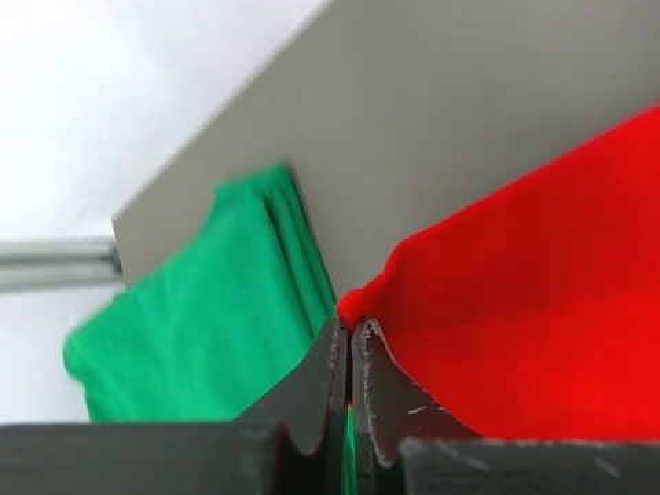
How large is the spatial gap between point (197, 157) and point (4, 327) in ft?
0.651

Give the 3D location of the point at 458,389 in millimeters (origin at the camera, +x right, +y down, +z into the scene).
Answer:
(43, 47, 175)

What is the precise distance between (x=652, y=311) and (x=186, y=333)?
0.204 metres

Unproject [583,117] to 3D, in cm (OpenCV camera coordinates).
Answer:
(7.9, -4.0, 16.5)

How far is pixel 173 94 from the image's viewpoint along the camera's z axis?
0.271 m

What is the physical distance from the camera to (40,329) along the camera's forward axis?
396mm

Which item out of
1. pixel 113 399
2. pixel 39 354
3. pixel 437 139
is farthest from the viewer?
pixel 39 354

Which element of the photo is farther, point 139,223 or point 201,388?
point 139,223

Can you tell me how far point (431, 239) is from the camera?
16.7 centimetres

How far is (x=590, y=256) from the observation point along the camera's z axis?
159mm

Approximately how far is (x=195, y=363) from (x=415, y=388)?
0.634 ft

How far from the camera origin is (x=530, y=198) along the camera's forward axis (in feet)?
0.527

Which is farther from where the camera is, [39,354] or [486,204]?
[39,354]

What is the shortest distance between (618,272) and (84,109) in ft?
0.786

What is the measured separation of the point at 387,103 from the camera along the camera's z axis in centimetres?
21.7

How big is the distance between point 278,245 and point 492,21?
123 millimetres

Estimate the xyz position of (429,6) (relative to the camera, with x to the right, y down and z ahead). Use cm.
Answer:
(3.8, -9.1, 20.2)

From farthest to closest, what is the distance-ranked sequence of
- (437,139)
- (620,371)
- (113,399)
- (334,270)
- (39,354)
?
(39,354) → (113,399) → (334,270) → (437,139) → (620,371)

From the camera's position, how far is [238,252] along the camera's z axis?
24.5cm

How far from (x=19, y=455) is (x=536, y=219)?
0.154 m

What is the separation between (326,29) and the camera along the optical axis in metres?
0.239

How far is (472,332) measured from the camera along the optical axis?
0.568ft

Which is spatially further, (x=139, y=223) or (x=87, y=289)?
(x=87, y=289)
